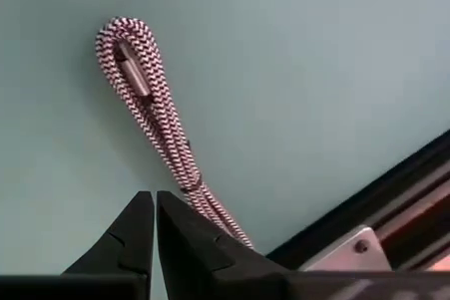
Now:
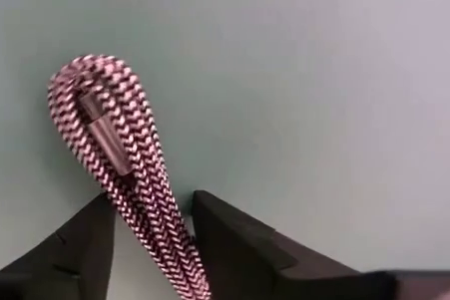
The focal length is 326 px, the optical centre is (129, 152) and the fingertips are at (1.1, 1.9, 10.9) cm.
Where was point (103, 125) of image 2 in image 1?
[132, 61]
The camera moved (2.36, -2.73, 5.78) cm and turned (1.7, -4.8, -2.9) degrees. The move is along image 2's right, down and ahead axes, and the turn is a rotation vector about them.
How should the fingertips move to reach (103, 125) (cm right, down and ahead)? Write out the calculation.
In image 1: (132, 61)
Lens distortion: small
Corrected for the turn = (132, 61) rotated by (-1.7, 4.8, 2.9) degrees = (164, 72)
Shift in x = 164 - 103 = 61 px
Pixels from centre = 164 - 129 = 35 px
Depth = (focal length * move right - pixels from centre * move ahead) / shift = (326 * 2.36 - 35 * 5.78) / 61 = (769.36 - 202.3) / 61 = 567.06 / 61 = 9.3 cm
Right of the camera = (x - centre x) * depth / focal length = (103 - 129) * 9.3 / 326 = -0.7 cm
Down from the camera = (y - centre y) * depth / focal length = (125 - 152) * 9.3 / 326 = -0.8 cm
From the fingertips = (right, down, depth) - fingertips = (-0.7, -0.8, 9.3) - (1.1, 1.9, 10.9) = (-1.8, -2.7, -1.6) cm
Between the fingers? no
